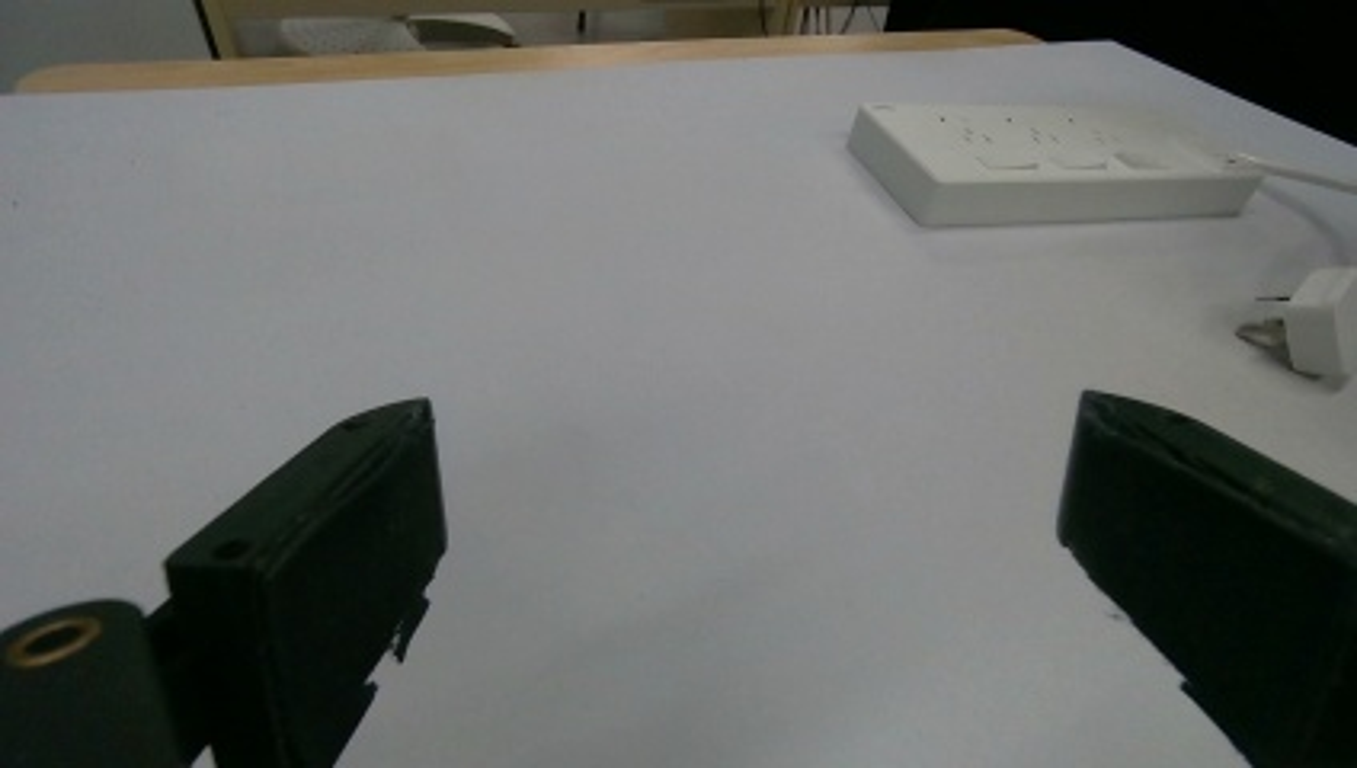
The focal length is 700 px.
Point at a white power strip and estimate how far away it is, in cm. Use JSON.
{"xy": [974, 164], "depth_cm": 33.4}
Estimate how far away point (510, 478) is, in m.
0.20
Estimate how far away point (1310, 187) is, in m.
0.43
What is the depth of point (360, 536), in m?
0.07
